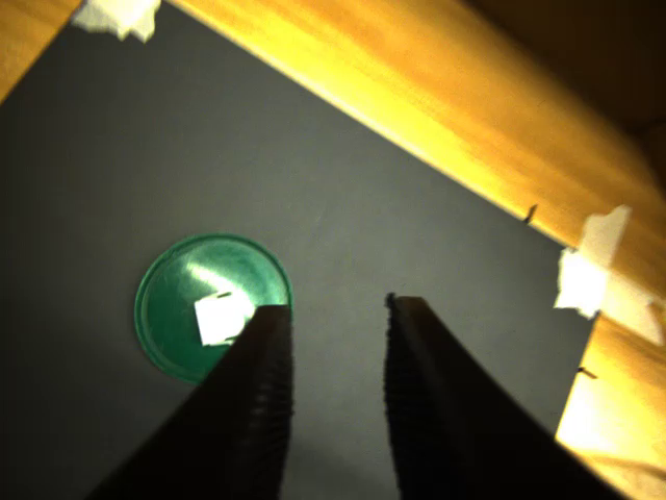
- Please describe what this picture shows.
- Two dark gripper fingers reach over a dark grey surface with a round green lid-like object that has a white square on it, beside wooden edges with pieces of pale tape.
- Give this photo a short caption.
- Round green object on a dark surface
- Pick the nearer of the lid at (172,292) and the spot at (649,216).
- The lid at (172,292).
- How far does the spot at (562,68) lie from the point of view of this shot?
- 13.1 in.
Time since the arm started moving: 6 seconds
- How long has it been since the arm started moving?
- It has been 6 seconds since the arm started moving.
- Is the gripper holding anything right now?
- No, the gripper's jaws are open with nothing between them.
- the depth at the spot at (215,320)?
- Roughly 10.9 in.
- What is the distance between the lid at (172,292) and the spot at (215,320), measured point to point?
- The distance is about 0.9 in.
